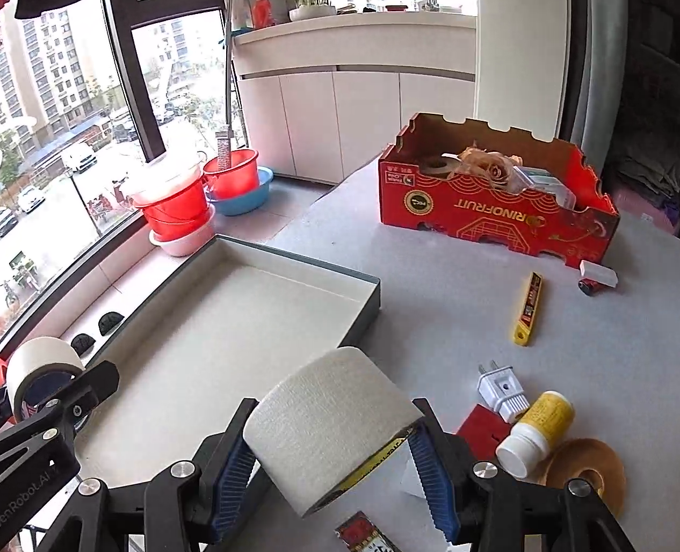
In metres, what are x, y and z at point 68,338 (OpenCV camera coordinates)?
(-1.176, 0.223, 1.058)

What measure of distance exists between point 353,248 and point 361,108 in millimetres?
1040

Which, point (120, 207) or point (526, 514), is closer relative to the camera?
point (526, 514)

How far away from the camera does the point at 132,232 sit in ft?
4.318

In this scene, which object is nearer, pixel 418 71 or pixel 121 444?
pixel 121 444

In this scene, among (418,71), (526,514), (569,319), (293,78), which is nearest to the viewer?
(526,514)

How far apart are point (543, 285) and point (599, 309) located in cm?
7.4

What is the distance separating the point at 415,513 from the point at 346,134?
1.373 meters

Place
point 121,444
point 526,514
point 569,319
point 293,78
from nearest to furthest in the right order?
point 526,514, point 121,444, point 569,319, point 293,78

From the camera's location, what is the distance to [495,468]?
0.067 meters

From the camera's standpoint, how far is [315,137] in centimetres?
141.5

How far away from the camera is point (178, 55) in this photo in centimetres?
121.0

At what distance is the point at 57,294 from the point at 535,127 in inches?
73.16

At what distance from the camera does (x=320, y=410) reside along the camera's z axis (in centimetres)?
8.2

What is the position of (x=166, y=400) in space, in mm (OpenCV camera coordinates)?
(-151, 104, 243)

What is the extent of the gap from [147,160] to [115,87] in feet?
1.382

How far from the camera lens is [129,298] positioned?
1.188m

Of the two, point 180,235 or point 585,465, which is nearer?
point 585,465

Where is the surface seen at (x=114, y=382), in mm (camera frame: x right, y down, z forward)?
(-117, 51, 135)

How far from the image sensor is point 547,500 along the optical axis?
5.6cm

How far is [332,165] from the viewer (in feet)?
4.834

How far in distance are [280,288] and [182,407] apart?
154 millimetres

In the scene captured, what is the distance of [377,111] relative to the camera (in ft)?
3.827
